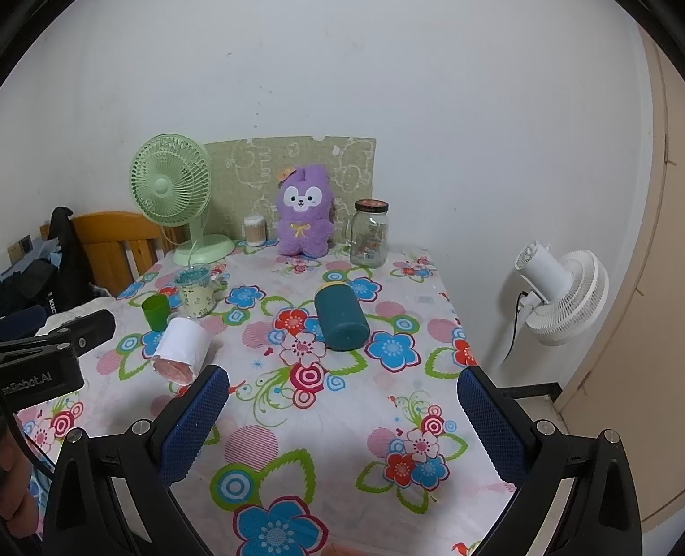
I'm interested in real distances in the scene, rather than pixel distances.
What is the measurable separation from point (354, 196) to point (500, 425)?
26.76 inches

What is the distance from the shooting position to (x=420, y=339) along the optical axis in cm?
41.0

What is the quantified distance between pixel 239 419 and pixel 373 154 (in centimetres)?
63.1

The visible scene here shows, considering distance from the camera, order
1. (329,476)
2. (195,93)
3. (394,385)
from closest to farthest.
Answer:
(329,476)
(394,385)
(195,93)

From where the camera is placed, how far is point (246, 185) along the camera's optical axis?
0.693m

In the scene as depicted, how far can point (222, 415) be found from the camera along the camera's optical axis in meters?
0.274

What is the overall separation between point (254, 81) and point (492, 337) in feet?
3.636

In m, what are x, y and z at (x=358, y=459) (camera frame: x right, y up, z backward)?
(0.016, -0.186, -0.238)

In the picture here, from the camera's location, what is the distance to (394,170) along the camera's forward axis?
65.8 cm

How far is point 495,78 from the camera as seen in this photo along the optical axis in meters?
0.502

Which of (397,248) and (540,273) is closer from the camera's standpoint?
(540,273)

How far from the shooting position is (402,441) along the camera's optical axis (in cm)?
25.7

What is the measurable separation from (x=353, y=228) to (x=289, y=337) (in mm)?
298

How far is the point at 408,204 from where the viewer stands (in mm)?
697

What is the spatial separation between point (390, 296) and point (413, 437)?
11.66 inches

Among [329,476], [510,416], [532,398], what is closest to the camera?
[510,416]

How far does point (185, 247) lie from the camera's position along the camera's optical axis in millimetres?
661

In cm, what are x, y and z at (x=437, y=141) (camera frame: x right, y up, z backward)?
(24.0, 34.9, -61.2)

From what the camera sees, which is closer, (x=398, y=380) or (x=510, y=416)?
(x=510, y=416)

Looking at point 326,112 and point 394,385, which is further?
point 326,112

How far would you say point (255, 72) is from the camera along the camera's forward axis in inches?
21.25

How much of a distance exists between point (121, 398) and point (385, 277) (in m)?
0.539

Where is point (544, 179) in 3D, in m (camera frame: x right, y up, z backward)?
(0.596, 0.300, -0.618)
